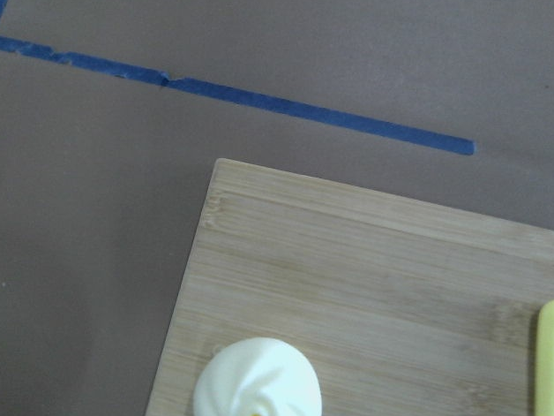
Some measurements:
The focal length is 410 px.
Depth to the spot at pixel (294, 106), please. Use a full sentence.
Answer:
In this image, the depth of the spot at pixel (294, 106) is roughly 25.6 centimeters.
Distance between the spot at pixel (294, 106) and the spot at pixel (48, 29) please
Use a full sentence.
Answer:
Going straight from the spot at pixel (294, 106) to the spot at pixel (48, 29) covers 17.2 centimeters.
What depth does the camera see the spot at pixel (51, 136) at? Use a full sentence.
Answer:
The distance between the lens and the spot at pixel (51, 136) is 25.5 centimeters.
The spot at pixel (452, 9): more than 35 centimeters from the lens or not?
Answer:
no
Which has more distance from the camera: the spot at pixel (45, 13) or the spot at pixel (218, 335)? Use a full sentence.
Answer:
In terms of distance to the camera, between the spot at pixel (218, 335) and the spot at pixel (45, 13) the larger belongs to the spot at pixel (45, 13).
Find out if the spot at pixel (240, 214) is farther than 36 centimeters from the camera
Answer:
no
